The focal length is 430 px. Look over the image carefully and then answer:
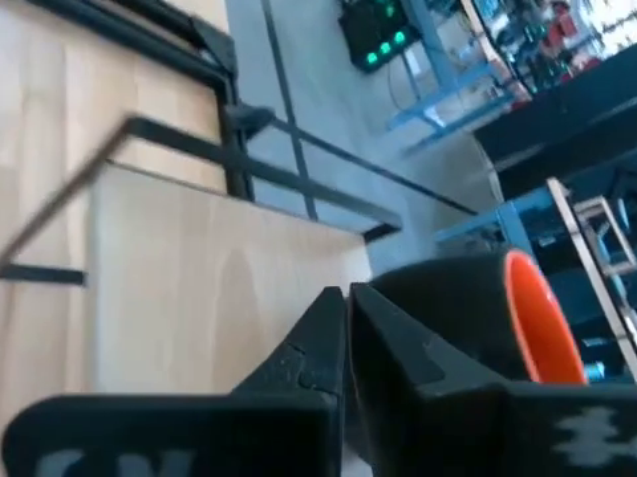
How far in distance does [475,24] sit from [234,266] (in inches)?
110.44

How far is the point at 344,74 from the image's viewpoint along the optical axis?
2636 millimetres

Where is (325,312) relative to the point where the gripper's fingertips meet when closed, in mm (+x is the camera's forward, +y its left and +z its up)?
(-20, 3, 3)

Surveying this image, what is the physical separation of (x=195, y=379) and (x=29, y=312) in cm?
16.2

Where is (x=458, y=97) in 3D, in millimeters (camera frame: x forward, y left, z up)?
(3195, -1013, 1029)

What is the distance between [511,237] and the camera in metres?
2.819

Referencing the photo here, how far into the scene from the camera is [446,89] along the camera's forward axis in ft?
9.441

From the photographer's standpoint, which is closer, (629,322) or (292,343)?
(292,343)

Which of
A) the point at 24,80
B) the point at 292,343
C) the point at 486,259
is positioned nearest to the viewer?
the point at 292,343

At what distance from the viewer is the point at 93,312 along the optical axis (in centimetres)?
16.0

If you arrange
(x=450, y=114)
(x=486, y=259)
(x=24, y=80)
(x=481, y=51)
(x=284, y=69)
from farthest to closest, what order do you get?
(x=450, y=114)
(x=481, y=51)
(x=284, y=69)
(x=24, y=80)
(x=486, y=259)

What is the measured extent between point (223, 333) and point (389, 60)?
10.501ft

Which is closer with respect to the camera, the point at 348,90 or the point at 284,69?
the point at 284,69

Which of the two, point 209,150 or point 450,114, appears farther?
point 450,114

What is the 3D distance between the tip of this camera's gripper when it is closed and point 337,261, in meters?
0.186

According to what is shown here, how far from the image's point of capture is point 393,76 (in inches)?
130.99

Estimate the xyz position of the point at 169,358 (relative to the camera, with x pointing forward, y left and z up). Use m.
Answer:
(0.175, 0.062, -0.050)

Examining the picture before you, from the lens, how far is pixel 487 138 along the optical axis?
3787 mm

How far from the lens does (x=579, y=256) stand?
247.8 centimetres

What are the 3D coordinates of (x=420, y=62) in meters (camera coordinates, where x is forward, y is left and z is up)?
(3.355, -0.774, 1.351)

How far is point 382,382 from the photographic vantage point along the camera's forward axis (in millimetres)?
71

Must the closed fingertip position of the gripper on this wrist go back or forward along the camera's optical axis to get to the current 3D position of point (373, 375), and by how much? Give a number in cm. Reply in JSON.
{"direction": "back", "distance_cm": 3.4}

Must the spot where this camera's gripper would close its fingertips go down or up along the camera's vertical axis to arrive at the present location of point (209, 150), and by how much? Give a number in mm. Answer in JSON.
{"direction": "up", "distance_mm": 59}

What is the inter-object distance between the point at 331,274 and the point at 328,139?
1.937 metres

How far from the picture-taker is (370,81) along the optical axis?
9.651ft

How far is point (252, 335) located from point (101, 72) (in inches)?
12.27

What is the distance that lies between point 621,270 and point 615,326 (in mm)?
311
